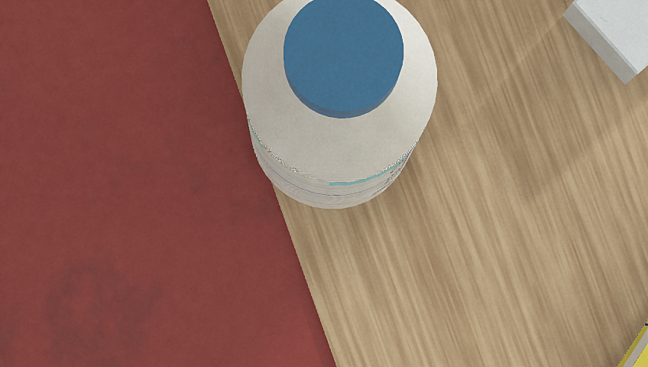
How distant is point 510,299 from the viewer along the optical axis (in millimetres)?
579

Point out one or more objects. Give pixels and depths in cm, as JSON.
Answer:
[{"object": "bottle", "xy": [337, 97], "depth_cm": 44.1}]

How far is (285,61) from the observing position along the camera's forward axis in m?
0.44

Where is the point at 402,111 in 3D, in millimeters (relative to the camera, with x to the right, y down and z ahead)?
(21, -19, 470)

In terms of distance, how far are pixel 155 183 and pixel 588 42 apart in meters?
0.15

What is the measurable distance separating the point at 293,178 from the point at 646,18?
13.2cm

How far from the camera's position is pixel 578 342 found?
0.58 m

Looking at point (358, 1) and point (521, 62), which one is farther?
point (521, 62)

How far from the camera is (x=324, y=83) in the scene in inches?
17.37

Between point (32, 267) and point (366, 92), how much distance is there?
181 mm

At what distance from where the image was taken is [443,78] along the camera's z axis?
58.6 centimetres

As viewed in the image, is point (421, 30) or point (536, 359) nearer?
point (421, 30)

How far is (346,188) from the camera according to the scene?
514 millimetres

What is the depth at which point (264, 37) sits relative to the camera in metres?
0.48

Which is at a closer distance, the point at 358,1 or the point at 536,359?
the point at 358,1

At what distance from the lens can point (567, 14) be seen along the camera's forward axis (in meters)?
0.58

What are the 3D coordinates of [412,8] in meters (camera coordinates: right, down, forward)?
(0.029, -0.058, 0.588)

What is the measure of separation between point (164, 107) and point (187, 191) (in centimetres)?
2.9
